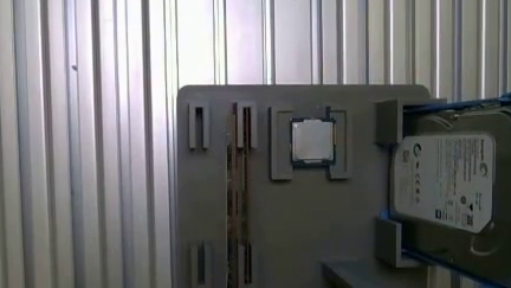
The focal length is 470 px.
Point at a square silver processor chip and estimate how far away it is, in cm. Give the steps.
Pixel: (311, 133)
Edge pixels: (312, 119), (312, 165)
Apparent size = 165 − 119 = 46 px
Physical size ≈ 3.6 cm
Distance = focal length × physical size ÷ apparent size = 470 × 3.6 ÷ 46 = 36.8 cm
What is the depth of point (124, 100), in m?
0.371
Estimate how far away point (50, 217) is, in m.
0.372
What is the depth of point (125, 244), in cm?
37.6
